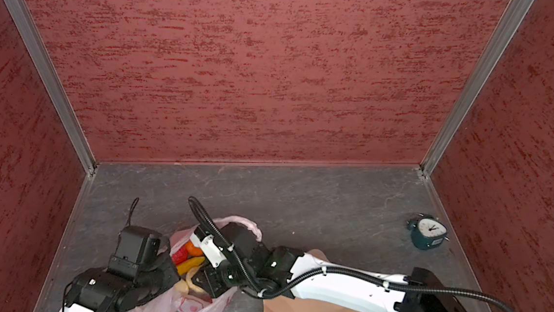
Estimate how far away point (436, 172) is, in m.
1.245
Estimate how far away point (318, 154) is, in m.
1.242
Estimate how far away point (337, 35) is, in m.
0.908
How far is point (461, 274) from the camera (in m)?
1.026
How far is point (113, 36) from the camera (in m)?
0.917
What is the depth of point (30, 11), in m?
0.875
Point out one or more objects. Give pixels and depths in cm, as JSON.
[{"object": "small teal alarm clock", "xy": [428, 232], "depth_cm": 101.9}]
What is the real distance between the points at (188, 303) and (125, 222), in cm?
42.6
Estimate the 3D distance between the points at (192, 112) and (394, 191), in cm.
70.9
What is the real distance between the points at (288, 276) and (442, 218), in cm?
82.7
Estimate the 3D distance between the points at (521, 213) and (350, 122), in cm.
51.2
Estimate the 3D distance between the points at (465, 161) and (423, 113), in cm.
19.3
